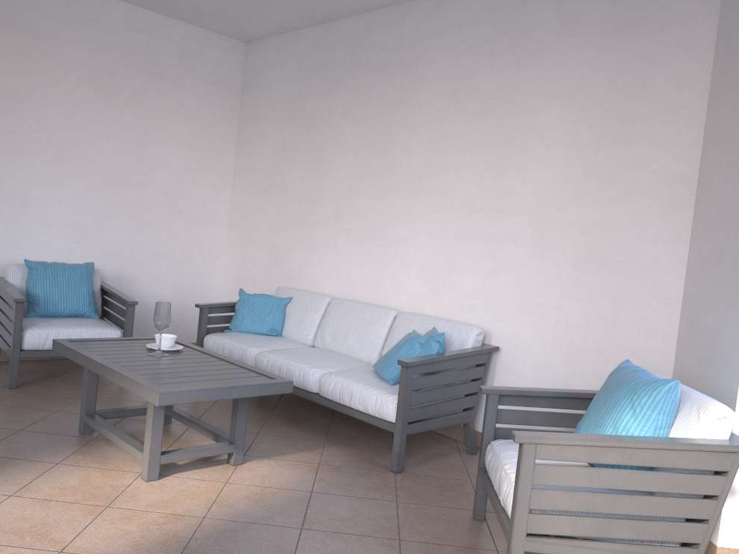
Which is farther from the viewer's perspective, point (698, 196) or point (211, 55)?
point (211, 55)

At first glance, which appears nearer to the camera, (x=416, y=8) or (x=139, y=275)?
(x=416, y=8)

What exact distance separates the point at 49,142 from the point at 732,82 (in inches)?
180

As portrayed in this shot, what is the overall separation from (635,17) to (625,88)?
0.37 meters

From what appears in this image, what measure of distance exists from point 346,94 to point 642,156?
2.42m

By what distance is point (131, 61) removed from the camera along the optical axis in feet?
17.8

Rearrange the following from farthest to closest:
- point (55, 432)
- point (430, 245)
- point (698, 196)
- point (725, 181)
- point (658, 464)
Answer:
point (430, 245)
point (55, 432)
point (698, 196)
point (725, 181)
point (658, 464)

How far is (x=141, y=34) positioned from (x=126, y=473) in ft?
12.5

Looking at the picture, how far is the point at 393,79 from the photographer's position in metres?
4.75

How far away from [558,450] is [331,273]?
10.2ft

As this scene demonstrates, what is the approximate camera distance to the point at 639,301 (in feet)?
11.2

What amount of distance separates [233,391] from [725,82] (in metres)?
2.66

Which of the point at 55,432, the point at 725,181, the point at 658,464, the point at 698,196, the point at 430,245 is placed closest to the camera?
the point at 658,464

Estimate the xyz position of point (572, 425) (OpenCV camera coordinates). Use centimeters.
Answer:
(91, 67, 300)

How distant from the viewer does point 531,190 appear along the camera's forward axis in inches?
154

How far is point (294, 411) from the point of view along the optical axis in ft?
14.7

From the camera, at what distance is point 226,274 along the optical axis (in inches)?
245

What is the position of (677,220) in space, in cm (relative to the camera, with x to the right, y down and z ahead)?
(153, -28, 330)

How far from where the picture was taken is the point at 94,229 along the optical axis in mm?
5356

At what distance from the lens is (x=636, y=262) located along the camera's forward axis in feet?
11.3

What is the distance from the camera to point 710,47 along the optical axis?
3225 millimetres

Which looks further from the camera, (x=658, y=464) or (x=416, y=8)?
(x=416, y=8)

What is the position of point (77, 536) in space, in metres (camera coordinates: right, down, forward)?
(-1.07, 0.96, 2.44)
